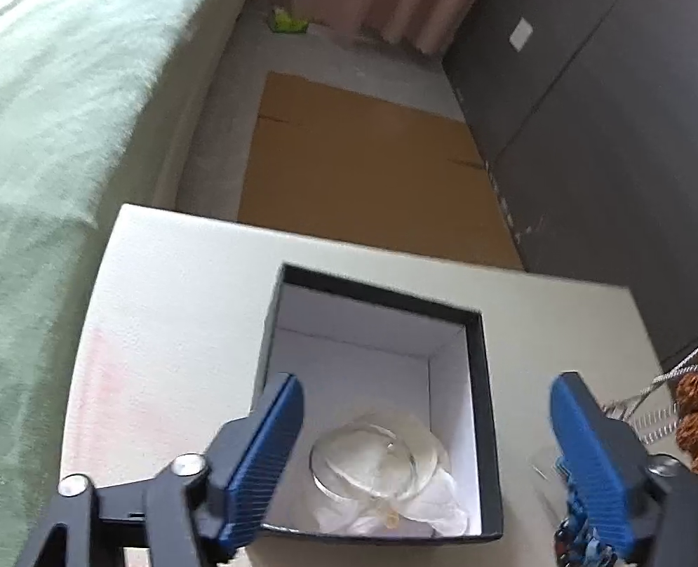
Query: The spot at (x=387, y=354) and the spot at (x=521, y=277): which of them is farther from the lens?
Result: The spot at (x=521, y=277).
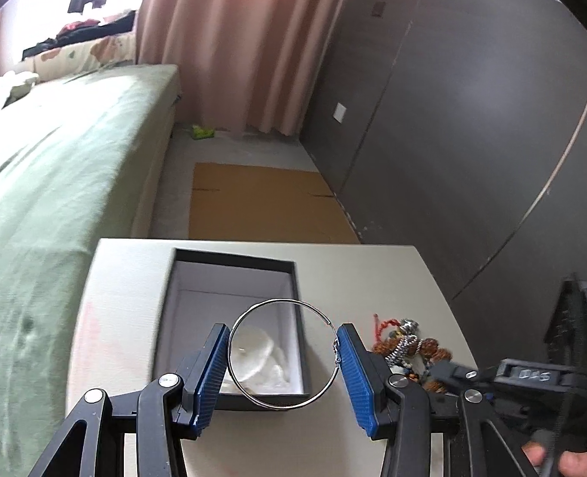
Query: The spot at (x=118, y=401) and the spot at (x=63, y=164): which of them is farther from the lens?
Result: The spot at (x=63, y=164).
